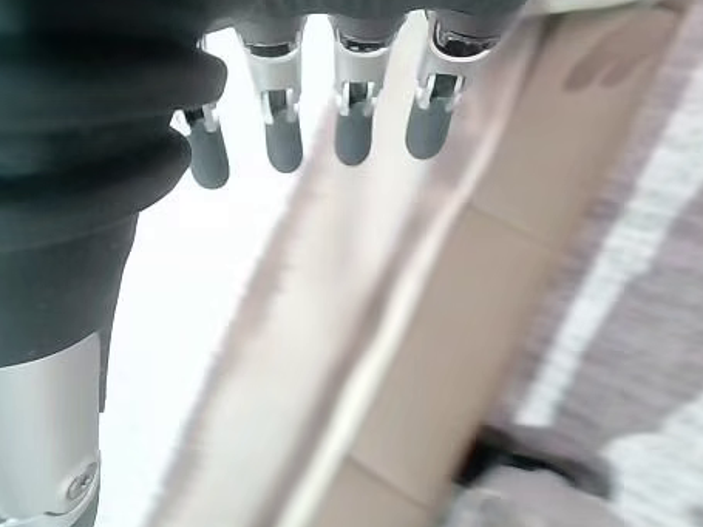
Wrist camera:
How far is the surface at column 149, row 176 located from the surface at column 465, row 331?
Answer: Around 15.6 inches
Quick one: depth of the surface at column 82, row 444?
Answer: Around 2.6 inches
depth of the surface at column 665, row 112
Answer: Around 26.3 inches
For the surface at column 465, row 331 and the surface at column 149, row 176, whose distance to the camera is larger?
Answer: The surface at column 465, row 331
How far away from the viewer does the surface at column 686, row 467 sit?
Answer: Around 23.1 inches
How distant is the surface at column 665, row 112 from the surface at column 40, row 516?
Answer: Around 31.0 inches
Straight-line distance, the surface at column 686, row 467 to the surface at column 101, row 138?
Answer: Around 28.0 inches
